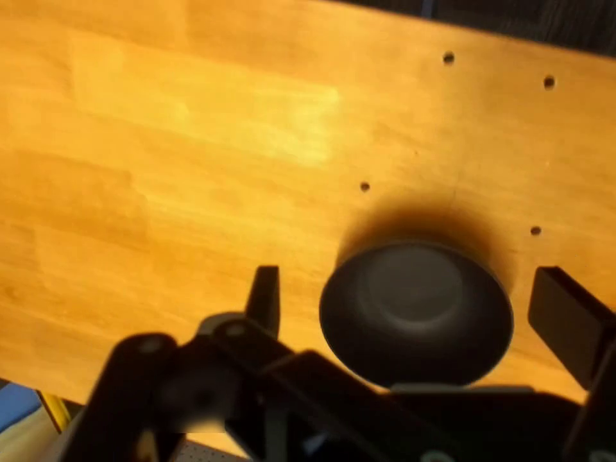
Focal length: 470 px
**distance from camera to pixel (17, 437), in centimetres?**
131.1

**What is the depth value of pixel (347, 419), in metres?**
0.079

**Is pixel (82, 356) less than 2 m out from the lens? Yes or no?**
yes

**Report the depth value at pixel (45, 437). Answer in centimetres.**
137.0

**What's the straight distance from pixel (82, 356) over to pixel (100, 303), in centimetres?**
10.9

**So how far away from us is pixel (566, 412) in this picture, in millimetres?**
87

